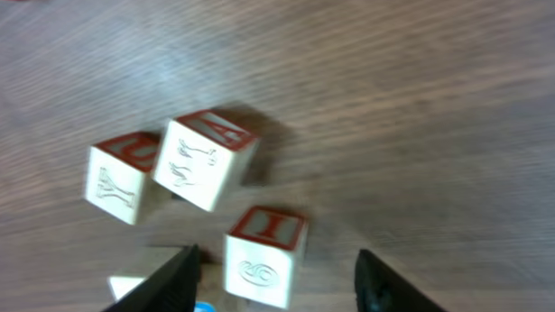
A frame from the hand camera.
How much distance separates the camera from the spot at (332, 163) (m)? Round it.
0.13 metres

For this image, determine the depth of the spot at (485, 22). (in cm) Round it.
10 centimetres

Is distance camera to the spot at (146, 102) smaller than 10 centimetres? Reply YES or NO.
NO

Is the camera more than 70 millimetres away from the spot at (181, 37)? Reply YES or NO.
YES

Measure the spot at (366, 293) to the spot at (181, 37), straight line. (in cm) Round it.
13 centimetres

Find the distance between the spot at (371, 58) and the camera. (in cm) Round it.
12 centimetres

